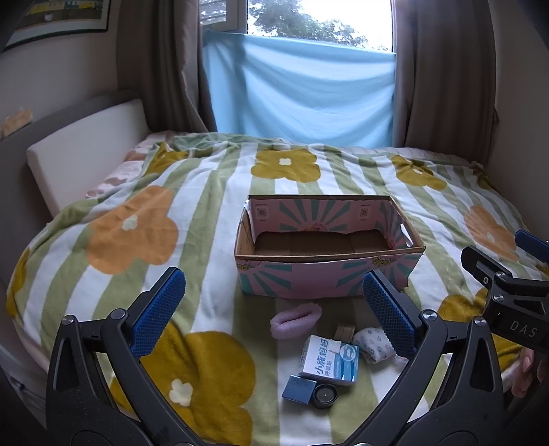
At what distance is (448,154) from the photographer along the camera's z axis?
0.928 meters

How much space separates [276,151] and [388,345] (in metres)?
0.760

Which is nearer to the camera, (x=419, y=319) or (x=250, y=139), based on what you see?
(x=419, y=319)

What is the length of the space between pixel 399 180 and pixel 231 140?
718mm

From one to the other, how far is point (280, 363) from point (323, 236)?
11.32 inches

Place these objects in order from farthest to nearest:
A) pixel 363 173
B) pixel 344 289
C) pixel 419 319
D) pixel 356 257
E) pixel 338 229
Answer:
pixel 363 173 > pixel 338 229 > pixel 344 289 > pixel 356 257 > pixel 419 319

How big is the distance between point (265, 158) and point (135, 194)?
0.495 metres

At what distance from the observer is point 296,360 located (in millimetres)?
265

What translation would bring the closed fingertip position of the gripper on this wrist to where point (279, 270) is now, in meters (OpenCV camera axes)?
(0.007, 0.055, 0.174)

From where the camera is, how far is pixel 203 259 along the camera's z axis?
1.361 ft

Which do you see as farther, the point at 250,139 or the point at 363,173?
the point at 250,139

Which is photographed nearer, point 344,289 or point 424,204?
point 344,289

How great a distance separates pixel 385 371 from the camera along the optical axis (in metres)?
0.222

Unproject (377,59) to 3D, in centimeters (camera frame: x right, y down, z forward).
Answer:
(57.6, -84.1, 85.5)

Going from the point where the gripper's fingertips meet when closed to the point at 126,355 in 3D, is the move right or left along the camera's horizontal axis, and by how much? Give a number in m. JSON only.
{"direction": "left", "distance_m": 0.049}

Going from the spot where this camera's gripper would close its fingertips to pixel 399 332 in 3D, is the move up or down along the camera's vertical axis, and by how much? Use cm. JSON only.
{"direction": "down", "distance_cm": 1.7}

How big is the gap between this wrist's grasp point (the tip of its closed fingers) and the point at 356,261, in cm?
20.7

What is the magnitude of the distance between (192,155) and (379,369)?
2.851 feet

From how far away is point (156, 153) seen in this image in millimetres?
709

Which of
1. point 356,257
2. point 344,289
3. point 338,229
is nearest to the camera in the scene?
point 356,257

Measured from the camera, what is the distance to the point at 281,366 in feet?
0.844

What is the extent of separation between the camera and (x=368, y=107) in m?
1.032

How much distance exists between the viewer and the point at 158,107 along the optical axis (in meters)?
0.954

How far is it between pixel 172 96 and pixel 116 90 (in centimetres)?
37.0

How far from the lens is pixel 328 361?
9.25 inches

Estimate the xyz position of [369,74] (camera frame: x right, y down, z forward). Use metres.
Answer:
(0.533, -0.758, 0.920)

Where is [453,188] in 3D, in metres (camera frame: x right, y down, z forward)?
(0.705, -0.084, 0.610)
